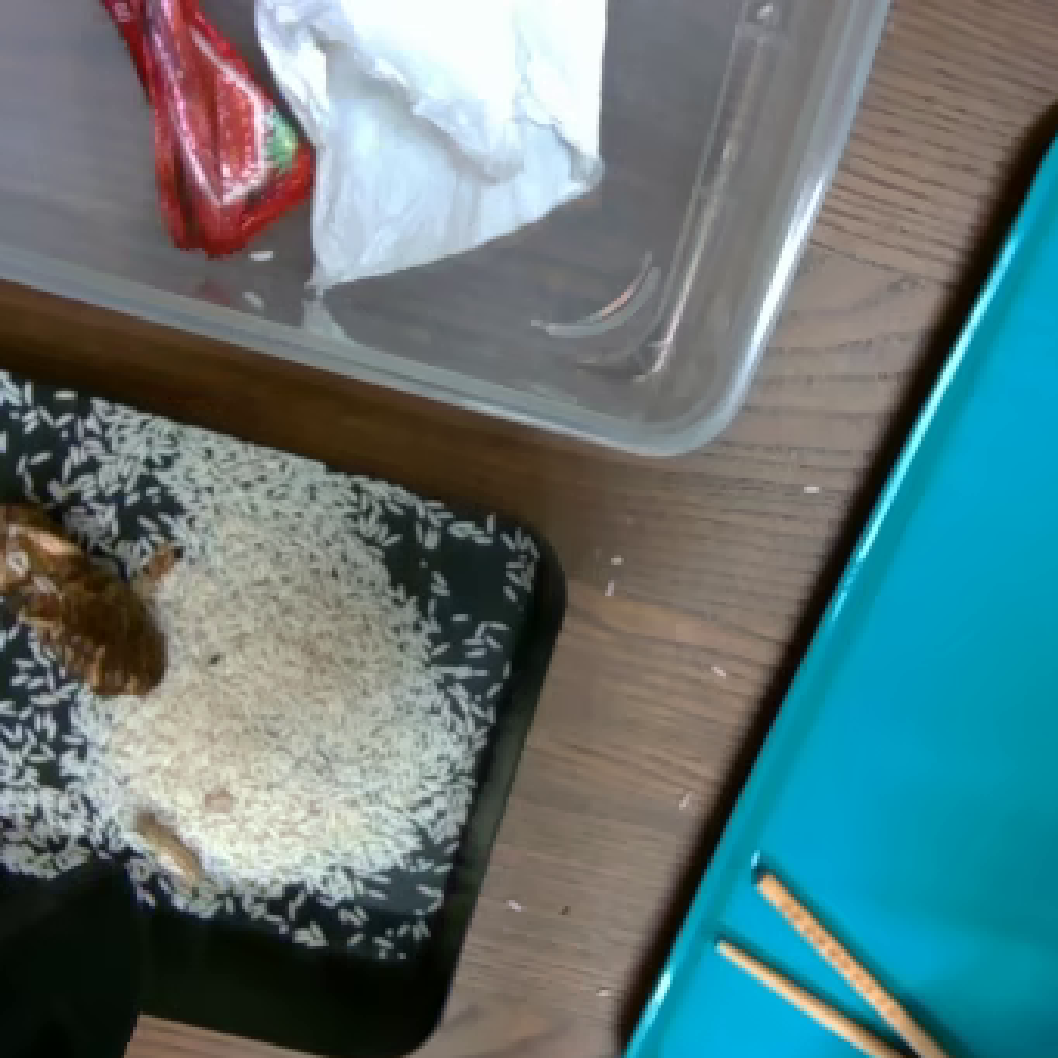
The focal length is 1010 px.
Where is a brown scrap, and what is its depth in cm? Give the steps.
Location: (85, 615)
Opposite edges: (35, 634), (103, 566)
Span in the image = sqrt((103 - 35)^2 + (634 - 566)^2) = 96 px
Physical span ≈ 2.8 cm
Distance from the camera = focal length * physical span / span in the image = 1010 * 2.8 / 96 = 29.5 cm
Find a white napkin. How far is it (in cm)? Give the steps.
Location: (435, 88)
Opposite edges: (318, 144), (597, 144)
Span in the image = 597 - 318 = 279 px
Physical span ≈ 7.6 cm
Distance from the camera = focal length * physical span / span in the image = 1010 * 7.6 / 279 = 27.5 cm
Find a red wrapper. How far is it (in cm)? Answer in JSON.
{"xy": [237, 159], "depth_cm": 27.6}
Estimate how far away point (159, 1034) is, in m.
0.364
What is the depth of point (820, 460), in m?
0.326
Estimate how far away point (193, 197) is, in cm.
27.4
